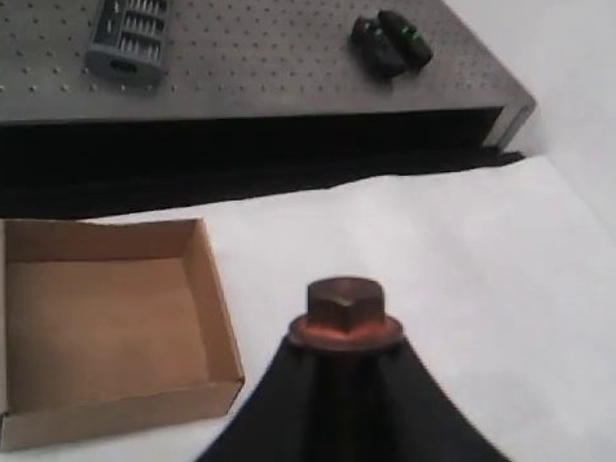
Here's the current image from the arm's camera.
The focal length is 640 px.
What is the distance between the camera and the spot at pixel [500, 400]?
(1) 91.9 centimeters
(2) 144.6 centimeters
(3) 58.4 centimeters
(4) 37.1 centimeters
(3) 58.4 centimeters
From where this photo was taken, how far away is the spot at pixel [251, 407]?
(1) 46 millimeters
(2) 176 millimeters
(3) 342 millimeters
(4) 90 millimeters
(4) 90 millimeters
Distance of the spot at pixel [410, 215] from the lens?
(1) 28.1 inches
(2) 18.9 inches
(1) 28.1 inches
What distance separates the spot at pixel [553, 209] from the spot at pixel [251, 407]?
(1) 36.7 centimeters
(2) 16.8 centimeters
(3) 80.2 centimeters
(3) 80.2 centimeters
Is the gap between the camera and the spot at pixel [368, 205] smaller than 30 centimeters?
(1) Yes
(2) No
(2) No
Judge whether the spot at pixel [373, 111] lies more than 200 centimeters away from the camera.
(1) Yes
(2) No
(2) No
